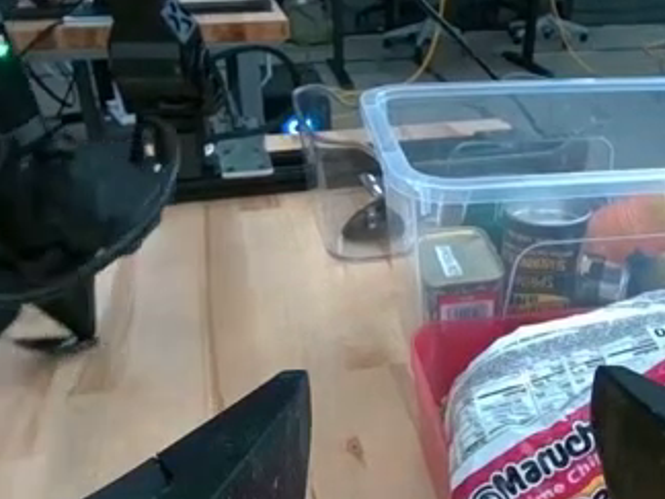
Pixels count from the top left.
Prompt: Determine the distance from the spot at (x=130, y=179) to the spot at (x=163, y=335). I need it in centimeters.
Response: ~12.4 centimeters

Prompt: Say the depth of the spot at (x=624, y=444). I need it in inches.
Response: ~4.0 inches

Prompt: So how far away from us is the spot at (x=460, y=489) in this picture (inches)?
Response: ~9.0 inches

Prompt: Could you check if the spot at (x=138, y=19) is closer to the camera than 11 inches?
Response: no

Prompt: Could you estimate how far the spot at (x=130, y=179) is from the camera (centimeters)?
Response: ~40.3 centimeters

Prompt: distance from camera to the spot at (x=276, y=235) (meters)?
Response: ~0.613 meters

